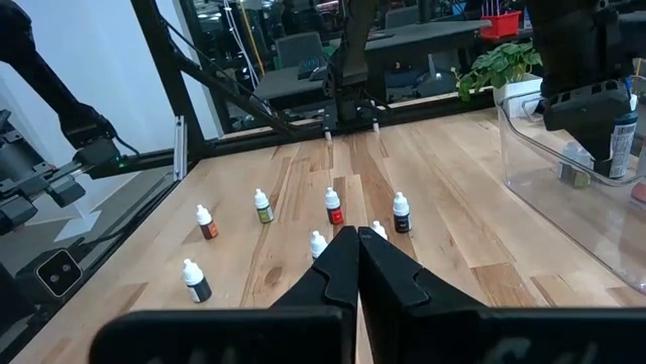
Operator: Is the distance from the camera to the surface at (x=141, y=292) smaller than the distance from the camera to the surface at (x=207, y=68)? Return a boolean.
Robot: True
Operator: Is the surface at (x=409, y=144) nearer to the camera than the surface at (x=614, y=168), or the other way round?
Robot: The surface at (x=614, y=168).
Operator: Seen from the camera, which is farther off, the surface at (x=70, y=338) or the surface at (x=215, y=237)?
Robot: The surface at (x=215, y=237).
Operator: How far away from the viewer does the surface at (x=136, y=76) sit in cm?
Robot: ~282.9 cm.
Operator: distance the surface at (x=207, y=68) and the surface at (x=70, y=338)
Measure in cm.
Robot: ~57.0 cm.
